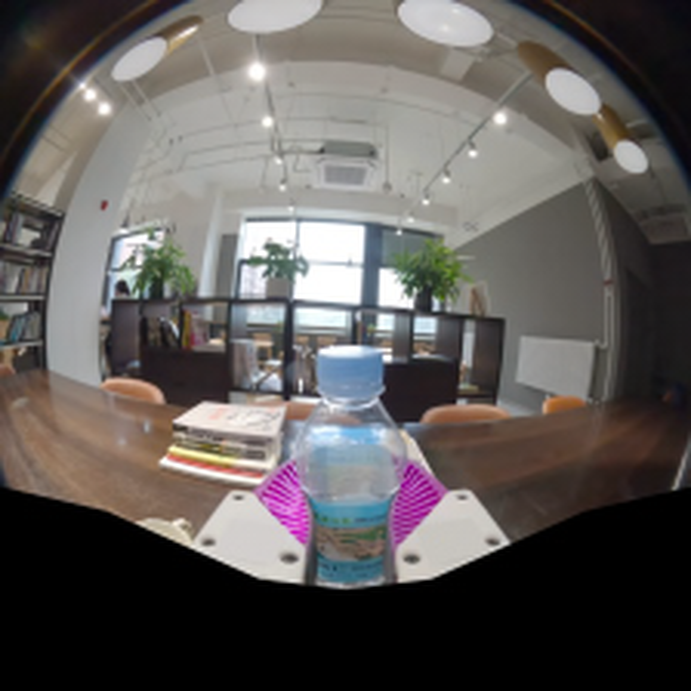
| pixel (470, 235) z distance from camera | 5.11 metres |
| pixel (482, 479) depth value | 0.46 metres |
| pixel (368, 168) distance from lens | 2.97 metres |
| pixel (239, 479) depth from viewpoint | 0.42 metres |
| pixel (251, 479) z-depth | 0.42 metres |
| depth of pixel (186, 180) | 4.13 metres |
